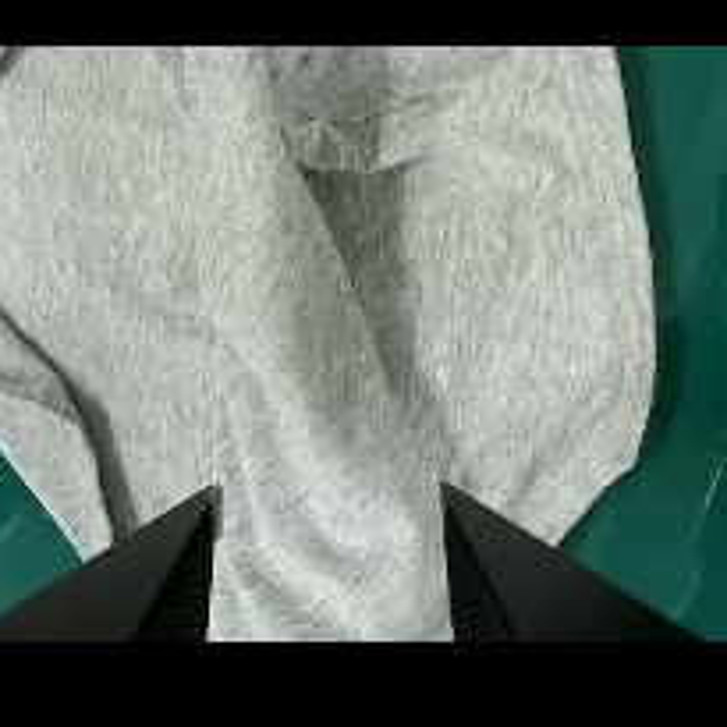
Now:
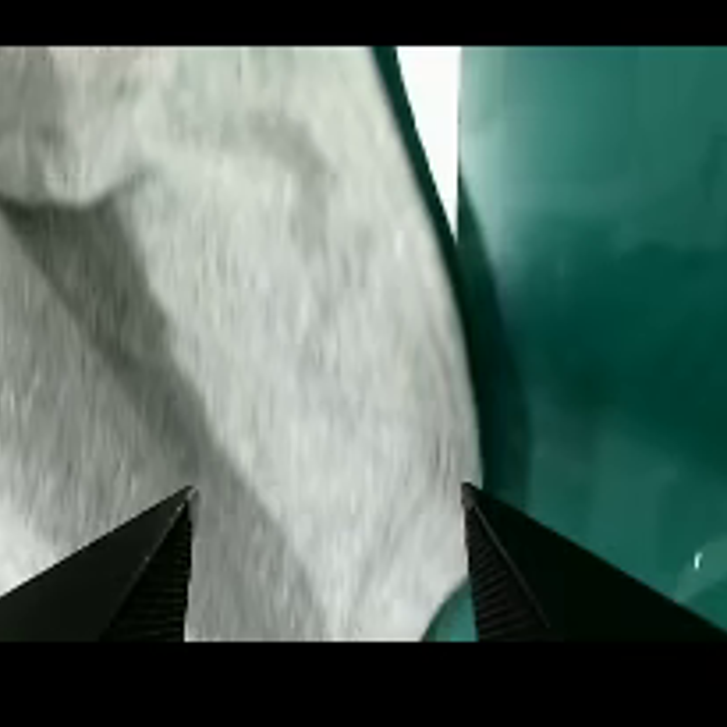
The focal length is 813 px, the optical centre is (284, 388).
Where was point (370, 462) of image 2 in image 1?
[552, 388]
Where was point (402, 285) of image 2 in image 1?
[611, 258]
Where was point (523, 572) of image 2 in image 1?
on the gripper
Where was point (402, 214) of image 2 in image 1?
[623, 209]
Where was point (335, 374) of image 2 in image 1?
[540, 319]
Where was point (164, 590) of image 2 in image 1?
on the gripper
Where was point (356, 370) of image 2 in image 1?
[559, 317]
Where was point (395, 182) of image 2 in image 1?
[623, 188]
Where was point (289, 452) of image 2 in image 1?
[484, 378]
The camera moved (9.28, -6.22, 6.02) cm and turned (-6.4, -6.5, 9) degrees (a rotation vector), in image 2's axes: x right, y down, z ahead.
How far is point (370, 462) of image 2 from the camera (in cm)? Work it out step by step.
Match in image 1: (552, 388)
Lens distortion: small
With the camera's turn undone = (552, 388) rotated by (6.4, 6.5, -9) degrees = (651, 243)
Shift in x = 651 − 370 = 281 px
Pixels from centre = 651 − 284 = 367 px
Depth = (focal length × move right − pixels from centre × move ahead) ÷ shift = (813 × 9.28 − 367 × 6.02) ÷ 281 = (7544.64 − 2209.34) ÷ 281 = 5335.3 ÷ 281 = 19.0 cm
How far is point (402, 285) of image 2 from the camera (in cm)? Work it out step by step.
Match in image 1: (611, 258)
Lens distortion: small
With the camera's turn undone = (611, 258) rotated by (6.4, 6.5, -9) degrees = (701, 91)
Shift in x = 701 − 402 = 299 px
Pixels from centre = 701 − 284 = 417 px
Depth = (focal length × move right − pixels from centre × move ahead) ÷ shift = (813 × 9.28 − 417 × 6.02) ÷ 299 = (7544.64 − 2510.34) ÷ 299 = 5034.3 ÷ 299 = 16.8 cm
